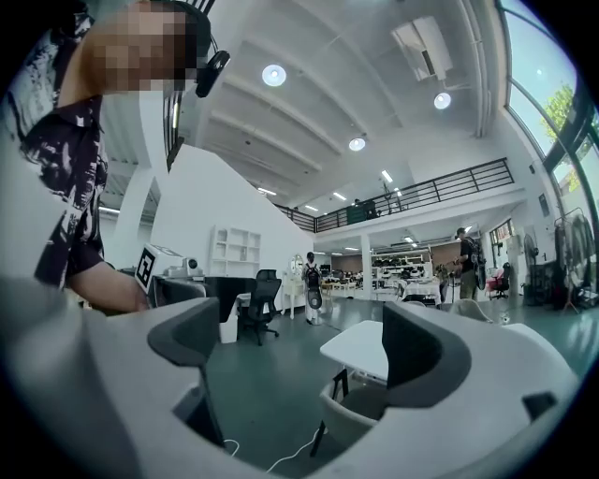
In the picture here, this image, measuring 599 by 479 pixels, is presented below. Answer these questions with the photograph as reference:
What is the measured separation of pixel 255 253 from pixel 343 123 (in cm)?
575.2

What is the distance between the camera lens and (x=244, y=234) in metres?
3.086

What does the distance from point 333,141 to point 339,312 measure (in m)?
6.523

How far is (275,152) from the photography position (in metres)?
5.860

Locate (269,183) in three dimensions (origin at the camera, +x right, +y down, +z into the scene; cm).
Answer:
(-172.9, -316.2, 816.1)

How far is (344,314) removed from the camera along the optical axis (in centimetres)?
331.7

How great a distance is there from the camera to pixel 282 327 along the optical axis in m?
2.616

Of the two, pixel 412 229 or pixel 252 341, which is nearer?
pixel 252 341

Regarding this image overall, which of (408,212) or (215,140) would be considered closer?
(408,212)

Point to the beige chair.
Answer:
[351, 416]

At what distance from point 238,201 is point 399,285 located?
13.550ft

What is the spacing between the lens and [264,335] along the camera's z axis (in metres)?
2.233

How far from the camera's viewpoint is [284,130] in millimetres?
4932

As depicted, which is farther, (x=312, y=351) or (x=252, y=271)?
(x=252, y=271)

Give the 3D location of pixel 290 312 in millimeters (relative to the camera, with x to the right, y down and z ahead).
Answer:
(-195, 2138, 3624)

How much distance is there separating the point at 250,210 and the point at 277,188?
5.760m

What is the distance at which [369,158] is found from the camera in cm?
547.3

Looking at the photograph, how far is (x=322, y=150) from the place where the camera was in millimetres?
5945
